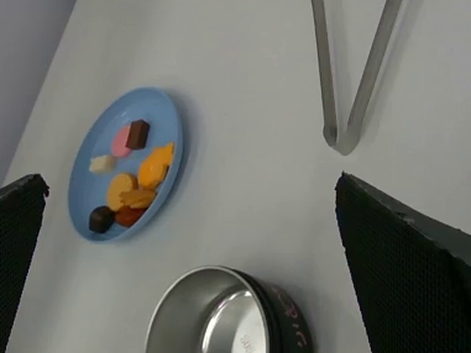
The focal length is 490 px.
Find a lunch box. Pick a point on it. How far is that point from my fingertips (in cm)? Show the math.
Where the fingertips would meet: pixel (186, 181), depth ≈ 14.9 cm
Lunch box: pixel (288, 347), depth ≈ 33.0 cm
Forward = object depth - fingertip depth = 33.0 - 14.9 = 18.1 cm
Right of the fingertips ≈ 6.5 cm
Down from the fingertips ≈ 13.9 cm
Straight-line distance = sqrt(forward^2 + right^2 + down^2) = sqrt(18.1^2 + 6.5^2 + 13.9^2) = 23.7 cm
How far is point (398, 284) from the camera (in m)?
0.104
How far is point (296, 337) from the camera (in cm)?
33.8
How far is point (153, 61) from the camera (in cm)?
66.9
